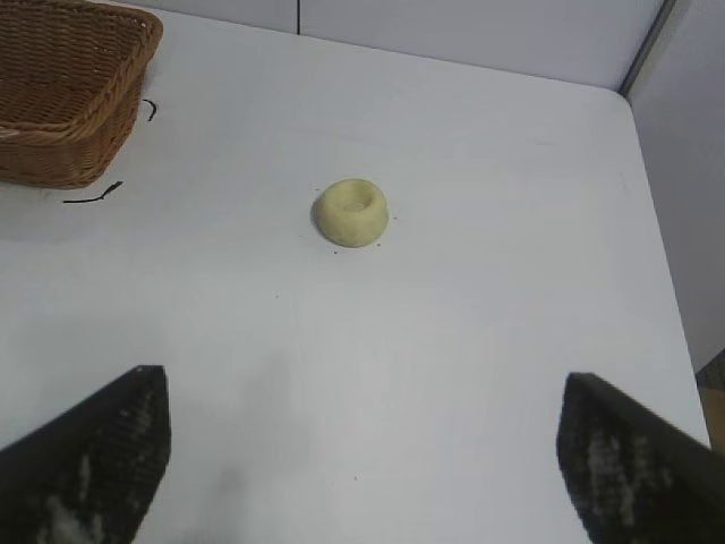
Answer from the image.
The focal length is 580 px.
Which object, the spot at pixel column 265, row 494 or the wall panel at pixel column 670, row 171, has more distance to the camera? wall panel at pixel column 670, row 171
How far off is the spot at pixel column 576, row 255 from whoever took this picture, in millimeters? 508
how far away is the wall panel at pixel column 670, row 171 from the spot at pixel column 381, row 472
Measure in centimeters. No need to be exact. 55
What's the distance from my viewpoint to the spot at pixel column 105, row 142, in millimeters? 496
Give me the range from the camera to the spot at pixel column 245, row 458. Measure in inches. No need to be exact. 15
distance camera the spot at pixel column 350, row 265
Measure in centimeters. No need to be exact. 48
